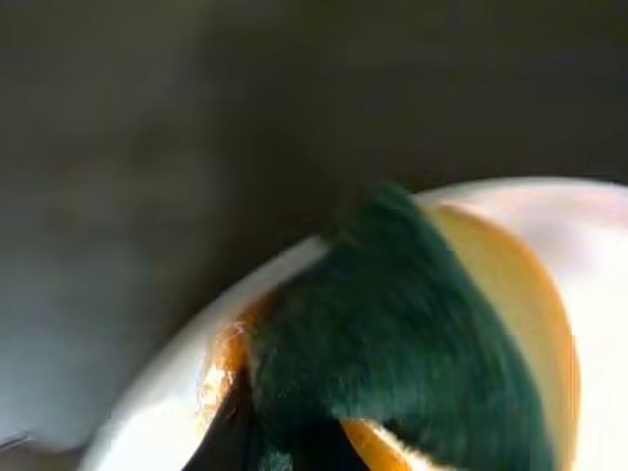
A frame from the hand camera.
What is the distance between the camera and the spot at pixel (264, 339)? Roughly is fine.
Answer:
Approximately 9 cm
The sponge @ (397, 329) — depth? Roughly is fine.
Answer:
Approximately 10 cm
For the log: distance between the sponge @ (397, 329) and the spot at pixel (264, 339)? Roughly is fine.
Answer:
Approximately 3 cm
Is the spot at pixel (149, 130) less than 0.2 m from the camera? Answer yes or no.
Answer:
Yes
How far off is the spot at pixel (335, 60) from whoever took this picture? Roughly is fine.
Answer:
Approximately 9 cm
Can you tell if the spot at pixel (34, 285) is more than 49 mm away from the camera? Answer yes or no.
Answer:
Yes
